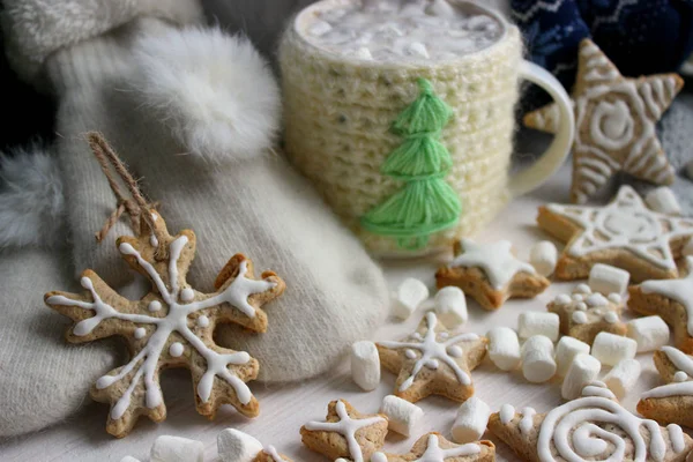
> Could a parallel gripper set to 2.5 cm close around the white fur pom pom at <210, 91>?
no
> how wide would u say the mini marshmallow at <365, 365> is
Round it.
1 cm
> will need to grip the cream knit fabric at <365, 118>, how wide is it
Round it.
8 cm
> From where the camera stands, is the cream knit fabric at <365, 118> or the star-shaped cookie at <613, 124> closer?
the cream knit fabric
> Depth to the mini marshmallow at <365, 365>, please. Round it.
40 cm
